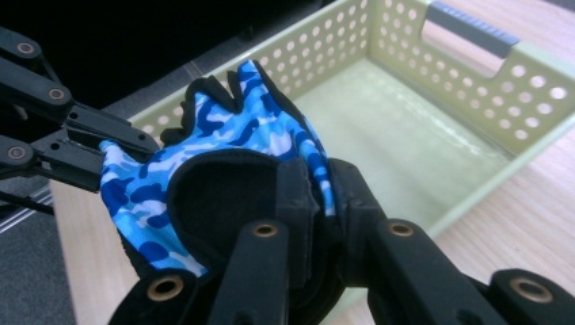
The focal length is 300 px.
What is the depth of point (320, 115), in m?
0.318
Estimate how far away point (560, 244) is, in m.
0.219
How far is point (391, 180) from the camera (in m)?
0.267
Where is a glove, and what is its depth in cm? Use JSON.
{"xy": [246, 130], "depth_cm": 10.9}
